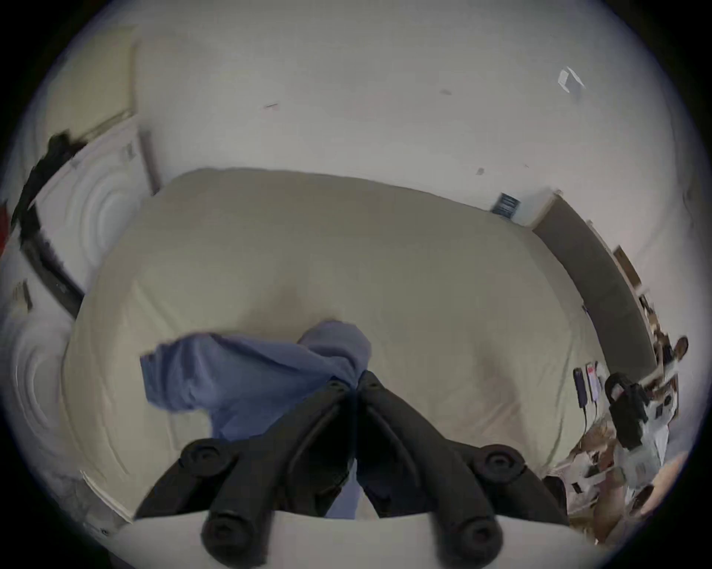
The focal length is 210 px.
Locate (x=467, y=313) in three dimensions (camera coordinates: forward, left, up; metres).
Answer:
(0.475, -0.276, -0.071)

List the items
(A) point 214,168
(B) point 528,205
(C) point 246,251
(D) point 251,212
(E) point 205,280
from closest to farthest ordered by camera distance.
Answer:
1. (E) point 205,280
2. (C) point 246,251
3. (D) point 251,212
4. (A) point 214,168
5. (B) point 528,205

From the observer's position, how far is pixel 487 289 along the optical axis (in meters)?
0.549

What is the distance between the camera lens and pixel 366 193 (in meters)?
0.740

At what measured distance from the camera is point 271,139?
2.206 feet

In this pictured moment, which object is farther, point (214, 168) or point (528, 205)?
point (528, 205)

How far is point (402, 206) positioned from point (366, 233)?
0.259 metres

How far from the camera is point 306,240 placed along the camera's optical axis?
511 mm

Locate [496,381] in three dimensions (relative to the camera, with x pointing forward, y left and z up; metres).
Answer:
(0.377, -0.319, -0.218)

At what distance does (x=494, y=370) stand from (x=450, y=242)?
0.430 m

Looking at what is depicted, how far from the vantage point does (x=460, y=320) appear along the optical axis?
0.457 meters

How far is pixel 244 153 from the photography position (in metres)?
0.691

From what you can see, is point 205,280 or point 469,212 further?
point 469,212

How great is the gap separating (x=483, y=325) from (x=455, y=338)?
108 millimetres

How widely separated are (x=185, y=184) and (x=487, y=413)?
46.91 inches

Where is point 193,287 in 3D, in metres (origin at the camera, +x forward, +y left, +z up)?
(0.363, 0.349, -0.005)

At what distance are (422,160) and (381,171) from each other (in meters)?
0.193

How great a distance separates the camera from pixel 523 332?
0.481 meters

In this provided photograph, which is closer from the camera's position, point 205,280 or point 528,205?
point 205,280

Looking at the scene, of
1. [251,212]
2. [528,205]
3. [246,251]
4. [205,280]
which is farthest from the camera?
[528,205]

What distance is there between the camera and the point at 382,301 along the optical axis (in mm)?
445

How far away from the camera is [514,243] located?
0.804 meters

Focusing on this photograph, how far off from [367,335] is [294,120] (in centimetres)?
80.9
